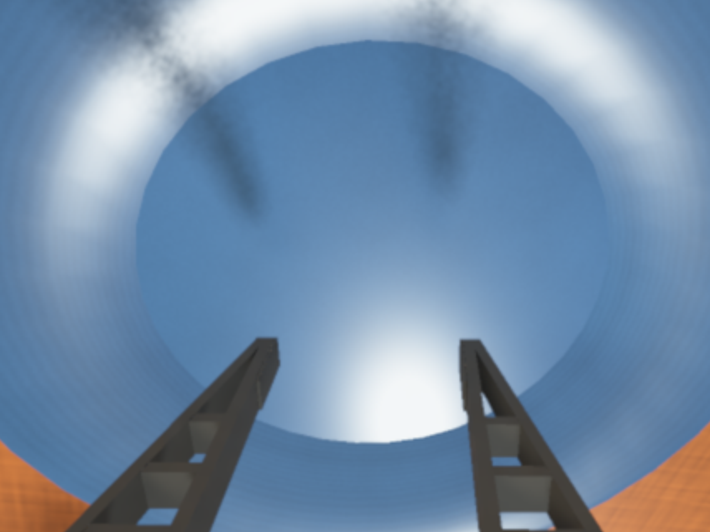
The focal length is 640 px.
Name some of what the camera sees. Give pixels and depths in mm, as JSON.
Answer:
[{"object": "plate", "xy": [350, 186], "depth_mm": 126}]

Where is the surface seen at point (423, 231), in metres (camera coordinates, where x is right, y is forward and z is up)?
(0.014, 0.132, 0.007)

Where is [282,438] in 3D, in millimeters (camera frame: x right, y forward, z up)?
(-18, 162, -44)

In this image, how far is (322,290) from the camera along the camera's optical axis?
13.9 cm

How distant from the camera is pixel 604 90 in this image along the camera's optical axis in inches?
4.42

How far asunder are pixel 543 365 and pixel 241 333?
0.237 feet

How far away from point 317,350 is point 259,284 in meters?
0.022

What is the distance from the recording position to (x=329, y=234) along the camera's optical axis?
0.132 meters

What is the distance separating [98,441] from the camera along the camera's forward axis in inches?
5.89

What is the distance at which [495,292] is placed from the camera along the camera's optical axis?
0.460 feet

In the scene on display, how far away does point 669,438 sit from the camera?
152mm

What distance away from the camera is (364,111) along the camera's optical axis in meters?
0.118

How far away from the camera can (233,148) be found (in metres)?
0.122
